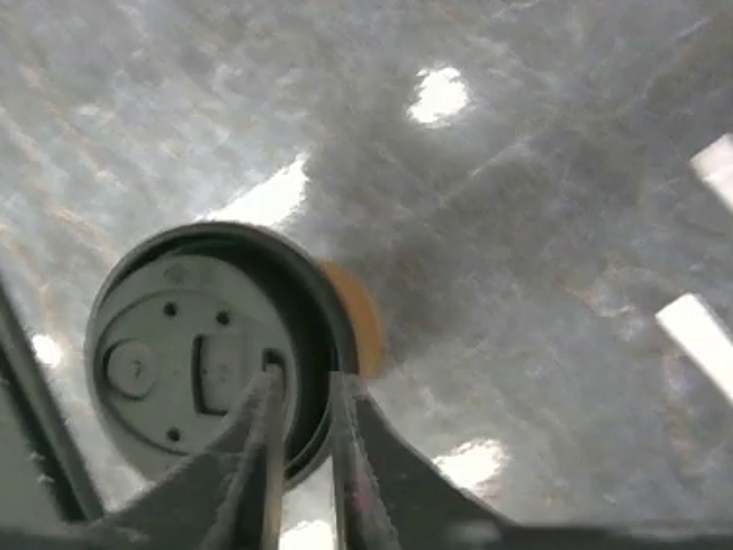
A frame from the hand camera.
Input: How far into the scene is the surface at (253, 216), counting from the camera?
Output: Maybe 13.1 in.
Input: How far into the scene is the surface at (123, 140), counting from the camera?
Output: Maybe 13.8 in.
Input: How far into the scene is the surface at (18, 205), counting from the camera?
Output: Maybe 14.4 in.
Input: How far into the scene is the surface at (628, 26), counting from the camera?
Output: Maybe 11.5 in.
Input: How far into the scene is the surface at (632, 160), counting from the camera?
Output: Maybe 11.5 in.
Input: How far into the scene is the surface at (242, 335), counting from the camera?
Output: Maybe 8.5 in.
